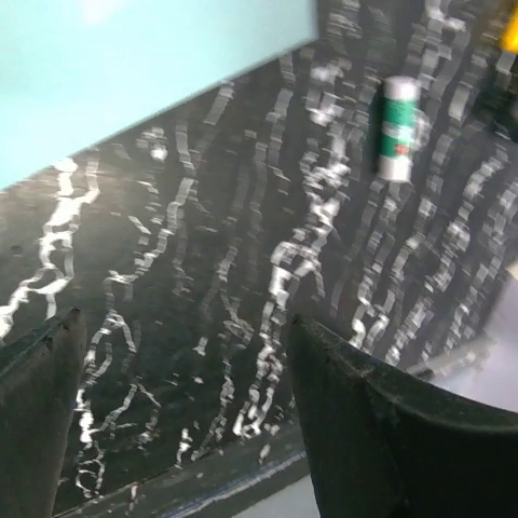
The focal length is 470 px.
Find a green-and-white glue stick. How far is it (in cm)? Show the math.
Pixel: (400, 86)
Endpoints: (395, 182), (403, 77)
Size in the image = √((403 − 395)² + (182 − 77)²) = 105 px
Physical size ≈ 8.3 cm
Depth = focal length × physical size / size in the image = 470 × 8.3 / 105 = 37.2 cm
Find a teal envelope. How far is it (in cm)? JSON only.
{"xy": [45, 72], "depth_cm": 21.7}
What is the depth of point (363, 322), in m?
0.503
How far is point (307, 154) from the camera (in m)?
0.341
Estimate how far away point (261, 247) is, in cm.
35.7
